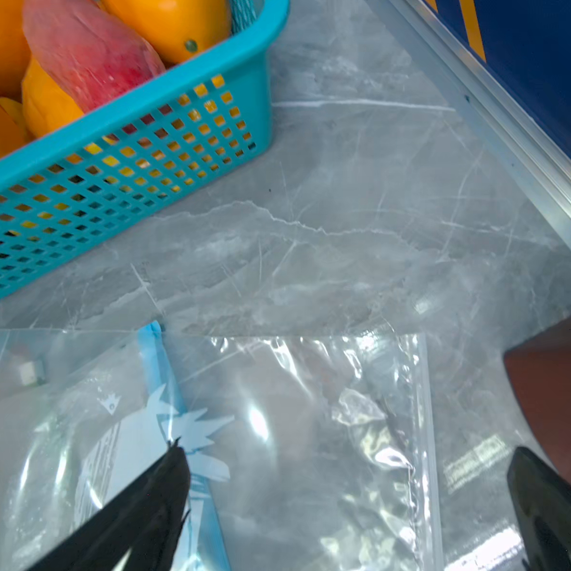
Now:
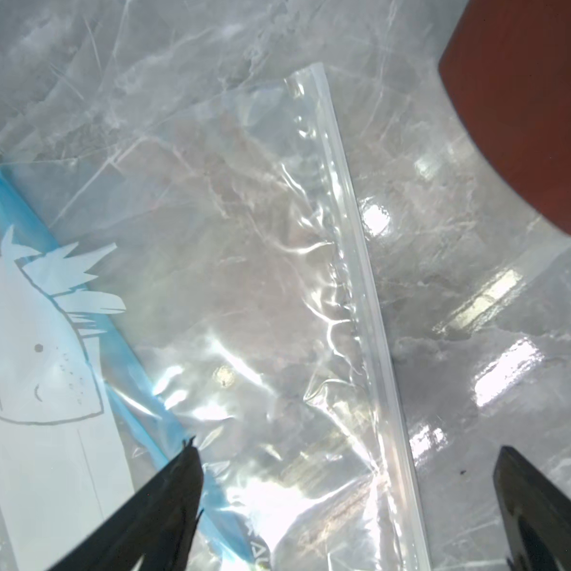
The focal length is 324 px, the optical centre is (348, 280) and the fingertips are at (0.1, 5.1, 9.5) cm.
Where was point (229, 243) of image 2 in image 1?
[325, 440]
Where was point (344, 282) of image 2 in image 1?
[413, 502]
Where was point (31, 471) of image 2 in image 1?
out of view
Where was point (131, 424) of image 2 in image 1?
out of view
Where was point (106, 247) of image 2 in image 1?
[226, 417]
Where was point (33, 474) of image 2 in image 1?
out of view
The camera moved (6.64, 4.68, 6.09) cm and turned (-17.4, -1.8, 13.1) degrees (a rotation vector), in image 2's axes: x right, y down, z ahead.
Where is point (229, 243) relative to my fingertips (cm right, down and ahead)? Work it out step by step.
In image 1: (325, 440)
Lens distortion: small
With the camera's turn undone = (325, 440) rotated by (17.4, 1.8, -13.1) degrees = (360, 331)
Disparity in x = 360 − 229 = 131 px
Pixels from centre = 360 − 348 = 12 px
Depth = (focal length × move right − pixels from centre × move ahead) ÷ disparity = (324 × 6.64 − 12 × 6.09) ÷ 131 = (2151.36 − 73.08) ÷ 131 = 2078.28 ÷ 131 = 15.9 cm
Right of the camera = (x − centre x) × depth ÷ focal length = (229 − 348) × 15.9 ÷ 324 = -5.8 cm
Down from the camera = (y − centre y) × depth ÷ focal length = (243 − 280) × 15.9 ÷ 324 = -1.8 cm
Offset = (right, down, depth) − fingertips = (-5.8, -1.8, 15.9) − (0.1, 5.1, 9.5) = (-5.9, -6.9, 6.4) cm
Between the fingers? no
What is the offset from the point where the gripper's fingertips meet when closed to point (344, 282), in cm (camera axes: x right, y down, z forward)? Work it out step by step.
In image 1: (413, 502)
Lens distortion: small
With the camera's turn undone = (413, 502) rotated by (17.4, 1.8, -13.1) degrees = (447, 363)
Disparity in x = 447 − 344 = 103 px
Pixels from centre = 447 − 348 = 99 px
Depth = (focal length × move right − pixels from centre × move ahead) ÷ disparity = (324 × 6.64 − 99 × 6.09) ÷ 103 = (2151.36 − 602.91) ÷ 103 = 1548.45 ÷ 103 = 15.0 cm
Right of the camera = (x − centre x) × depth ÷ focal length = (344 − 348) × 15.0 ÷ 324 = -0.2 cm
Down from the camera = (y − centre y) × depth ÷ focal length = (282 − 280) × 15.0 ÷ 324 = 0.1 cm
Offset = (right, down, depth) − fingertips = (-0.2, 0.1, 15.0) − (0.1, 5.1, 9.5) = (-0.3, -5.0, 5.5) cm
Between the fingers? no
